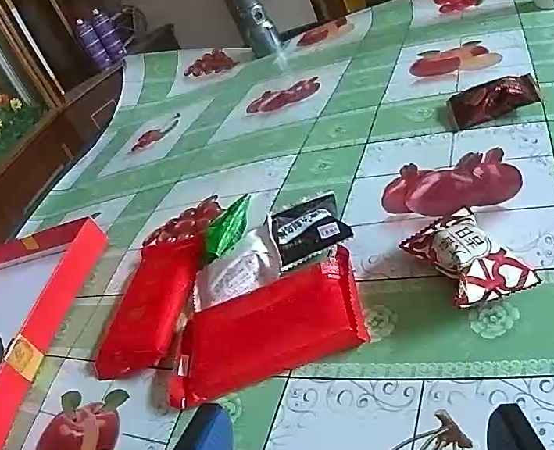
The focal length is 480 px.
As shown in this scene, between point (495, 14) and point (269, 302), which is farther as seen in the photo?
point (495, 14)

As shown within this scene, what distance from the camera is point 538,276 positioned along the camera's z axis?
194mm

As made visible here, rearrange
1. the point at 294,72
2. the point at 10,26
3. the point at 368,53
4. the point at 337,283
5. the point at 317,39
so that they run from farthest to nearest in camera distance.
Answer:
the point at 10,26 → the point at 317,39 → the point at 294,72 → the point at 368,53 → the point at 337,283

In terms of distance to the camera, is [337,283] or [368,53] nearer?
[337,283]

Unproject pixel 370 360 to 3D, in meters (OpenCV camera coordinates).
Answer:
(0.042, 0.062, 0.211)

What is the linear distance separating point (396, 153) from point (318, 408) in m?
0.199

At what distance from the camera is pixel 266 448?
0.199 m

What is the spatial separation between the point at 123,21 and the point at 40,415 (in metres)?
1.718

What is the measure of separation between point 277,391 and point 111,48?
166.6 centimetres

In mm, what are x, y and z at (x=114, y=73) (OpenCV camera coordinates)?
(-578, -535, 1565)

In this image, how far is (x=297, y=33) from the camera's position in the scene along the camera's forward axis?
0.712m

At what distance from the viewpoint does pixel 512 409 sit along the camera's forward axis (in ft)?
0.306

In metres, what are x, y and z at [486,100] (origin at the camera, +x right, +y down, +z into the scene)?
(0.144, -0.092, 0.312)

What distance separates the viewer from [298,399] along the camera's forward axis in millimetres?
212

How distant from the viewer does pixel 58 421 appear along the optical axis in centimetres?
27.8

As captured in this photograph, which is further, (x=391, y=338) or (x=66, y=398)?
(x=66, y=398)

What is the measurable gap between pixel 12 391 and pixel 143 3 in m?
1.838

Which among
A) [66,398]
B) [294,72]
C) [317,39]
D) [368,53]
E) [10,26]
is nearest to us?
[66,398]

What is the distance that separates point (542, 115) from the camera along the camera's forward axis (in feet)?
0.977

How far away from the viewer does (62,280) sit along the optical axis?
368 millimetres

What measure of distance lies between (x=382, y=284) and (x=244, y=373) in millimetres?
84

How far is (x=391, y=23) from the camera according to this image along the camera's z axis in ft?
1.905

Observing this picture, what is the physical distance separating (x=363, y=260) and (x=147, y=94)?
0.613m
